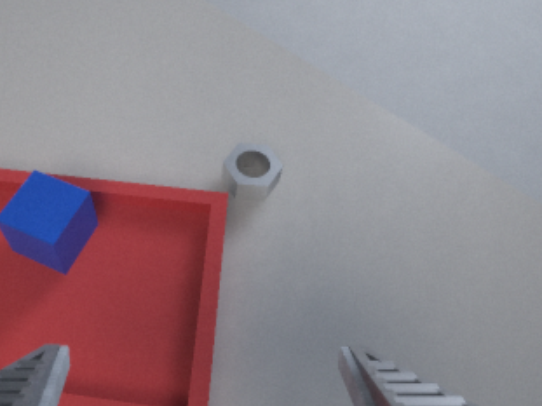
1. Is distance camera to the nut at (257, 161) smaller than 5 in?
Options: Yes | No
No
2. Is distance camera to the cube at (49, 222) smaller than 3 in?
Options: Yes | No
No
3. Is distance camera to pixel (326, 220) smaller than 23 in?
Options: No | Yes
Yes
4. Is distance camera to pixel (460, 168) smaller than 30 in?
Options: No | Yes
Yes
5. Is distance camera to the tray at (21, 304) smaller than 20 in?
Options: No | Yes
Yes
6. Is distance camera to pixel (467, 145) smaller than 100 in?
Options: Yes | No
Yes
